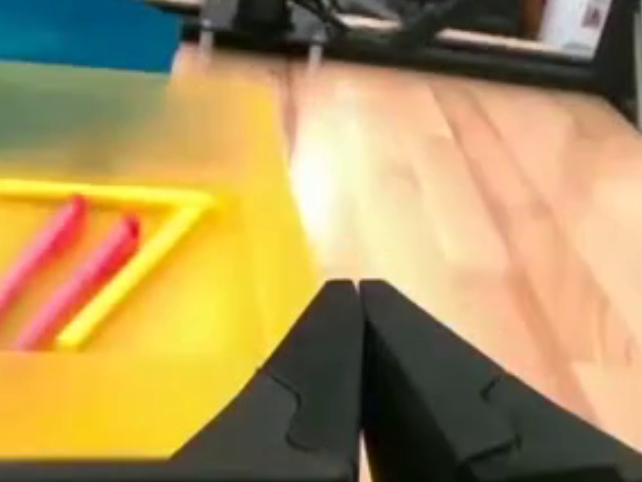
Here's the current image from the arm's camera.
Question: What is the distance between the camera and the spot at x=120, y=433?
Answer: 252 mm.

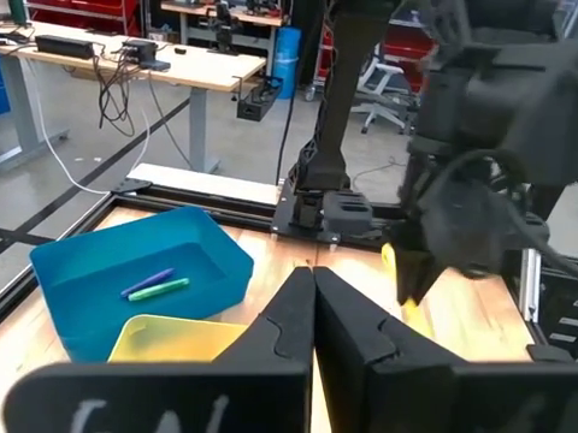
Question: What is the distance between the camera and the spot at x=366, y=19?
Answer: 486 mm.

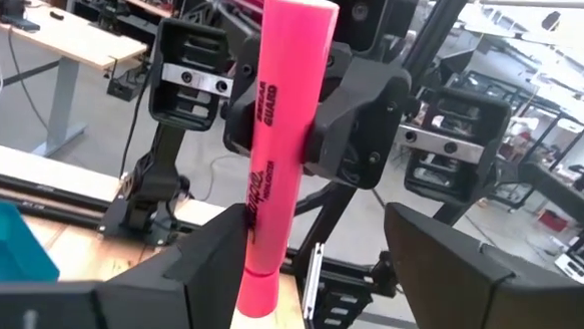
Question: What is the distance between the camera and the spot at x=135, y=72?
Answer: 2086 mm.

